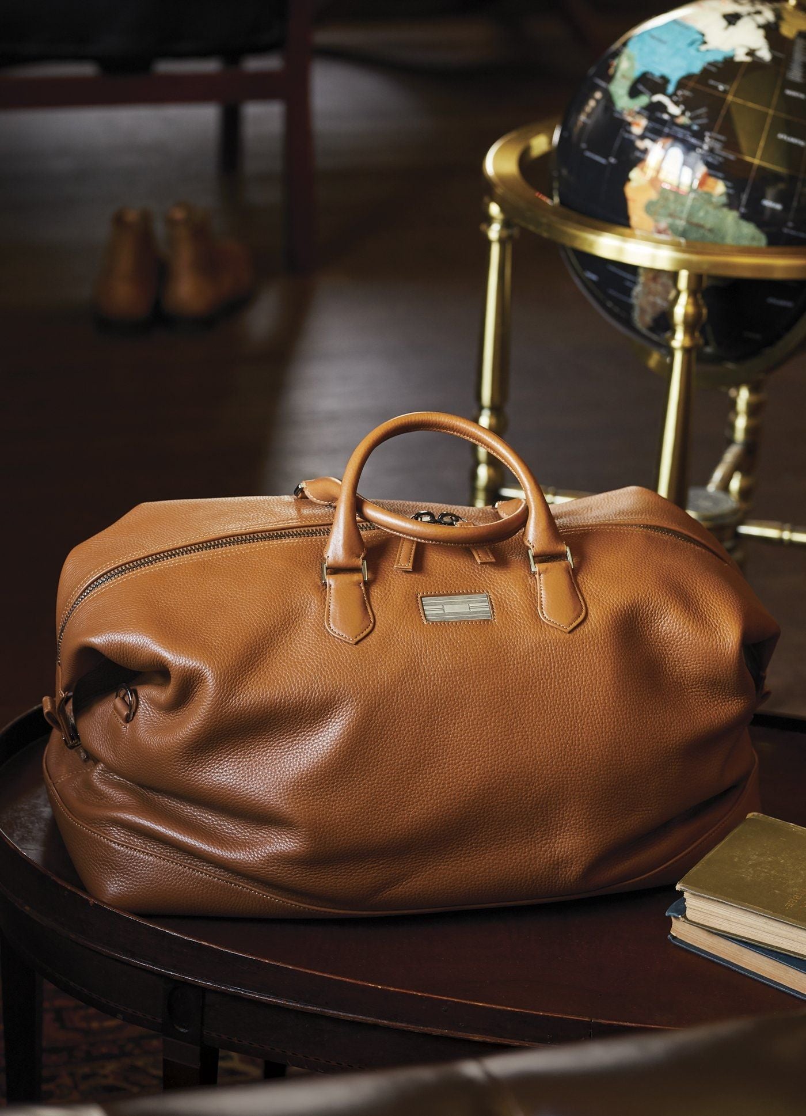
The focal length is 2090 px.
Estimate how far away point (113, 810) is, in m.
1.451
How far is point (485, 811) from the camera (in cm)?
143.3
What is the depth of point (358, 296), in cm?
379.3
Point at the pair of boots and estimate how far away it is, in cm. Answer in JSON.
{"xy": [170, 273], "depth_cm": 355.1}
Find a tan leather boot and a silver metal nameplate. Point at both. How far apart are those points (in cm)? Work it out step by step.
Tan leather boot: at (202, 268), depth ≈ 354.8 cm
Silver metal nameplate: at (457, 607), depth ≈ 143.9 cm
Offset in the image plane ≈ 64.6 cm
Depth offset = 354.8 - 143.9 = 210.9 cm
Straight-line distance = sqrt(offset in the image plane^2 + depth offset^2) = sqrt(64.6^2 + 210.9^2) = 220.6 cm
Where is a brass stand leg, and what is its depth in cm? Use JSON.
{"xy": [494, 354], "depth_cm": 214.4}
